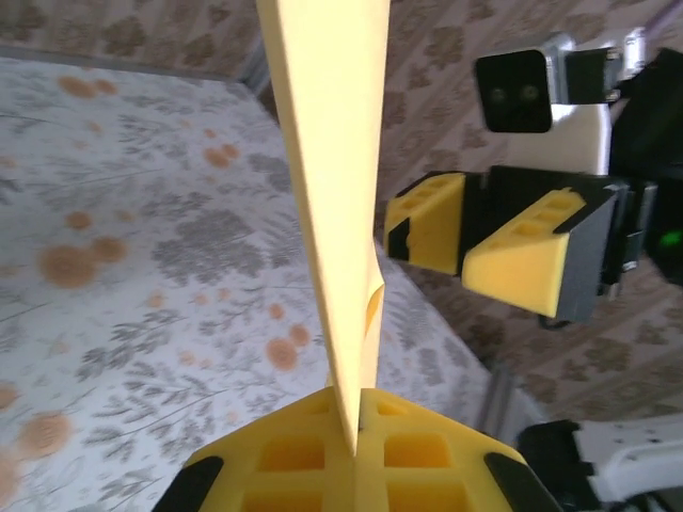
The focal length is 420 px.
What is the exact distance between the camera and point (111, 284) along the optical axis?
14.79 inches

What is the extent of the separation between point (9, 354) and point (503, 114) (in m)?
0.362

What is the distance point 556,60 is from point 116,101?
53.0 centimetres

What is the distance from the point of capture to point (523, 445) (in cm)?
46.2

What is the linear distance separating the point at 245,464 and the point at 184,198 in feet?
1.602

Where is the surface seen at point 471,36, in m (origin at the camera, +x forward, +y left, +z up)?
(0.655, -0.200, 0.349)

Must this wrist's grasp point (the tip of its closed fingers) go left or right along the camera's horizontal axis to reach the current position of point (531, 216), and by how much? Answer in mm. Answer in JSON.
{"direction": "right", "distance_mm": 77}

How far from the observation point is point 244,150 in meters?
0.656

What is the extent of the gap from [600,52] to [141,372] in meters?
0.379

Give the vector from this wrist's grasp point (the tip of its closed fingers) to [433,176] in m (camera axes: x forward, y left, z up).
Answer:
(0.141, -0.048, 0.080)

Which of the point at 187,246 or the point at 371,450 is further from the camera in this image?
the point at 187,246

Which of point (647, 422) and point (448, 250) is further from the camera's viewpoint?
point (647, 422)

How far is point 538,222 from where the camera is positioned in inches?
6.69

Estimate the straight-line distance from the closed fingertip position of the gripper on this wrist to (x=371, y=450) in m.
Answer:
0.030

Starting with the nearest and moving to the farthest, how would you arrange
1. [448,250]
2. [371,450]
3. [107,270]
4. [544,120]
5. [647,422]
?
[371,450], [544,120], [448,250], [107,270], [647,422]

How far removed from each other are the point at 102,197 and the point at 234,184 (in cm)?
18.9

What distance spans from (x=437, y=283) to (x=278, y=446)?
747mm

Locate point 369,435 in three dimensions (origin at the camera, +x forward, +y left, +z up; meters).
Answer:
(0.069, -0.004, -0.030)

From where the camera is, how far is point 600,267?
180mm

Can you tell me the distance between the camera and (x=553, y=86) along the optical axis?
19.1cm

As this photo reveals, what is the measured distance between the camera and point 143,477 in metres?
0.301

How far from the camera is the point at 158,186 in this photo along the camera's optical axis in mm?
488

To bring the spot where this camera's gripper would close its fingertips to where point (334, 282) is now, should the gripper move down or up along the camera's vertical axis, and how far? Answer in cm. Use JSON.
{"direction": "up", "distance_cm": 3.1}

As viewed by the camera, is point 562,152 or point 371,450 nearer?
point 371,450

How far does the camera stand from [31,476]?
26.3 centimetres

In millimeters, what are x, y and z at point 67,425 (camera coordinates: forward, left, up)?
(291, 196, -119)

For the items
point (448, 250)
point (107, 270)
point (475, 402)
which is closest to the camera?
point (448, 250)
